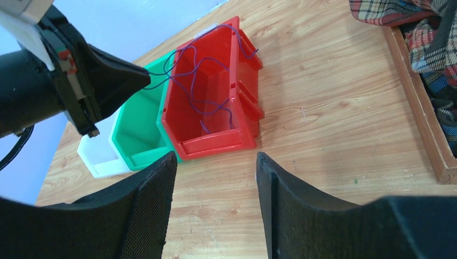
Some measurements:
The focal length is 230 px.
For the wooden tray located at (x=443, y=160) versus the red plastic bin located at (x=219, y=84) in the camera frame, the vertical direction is down.
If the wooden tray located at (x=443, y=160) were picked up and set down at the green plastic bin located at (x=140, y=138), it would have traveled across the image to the left.
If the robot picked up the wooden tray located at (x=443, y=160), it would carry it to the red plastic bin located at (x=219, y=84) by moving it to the left in the frame.
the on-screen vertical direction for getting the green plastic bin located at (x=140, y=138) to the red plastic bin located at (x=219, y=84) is up
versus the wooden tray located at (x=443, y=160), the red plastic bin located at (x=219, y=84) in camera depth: farther
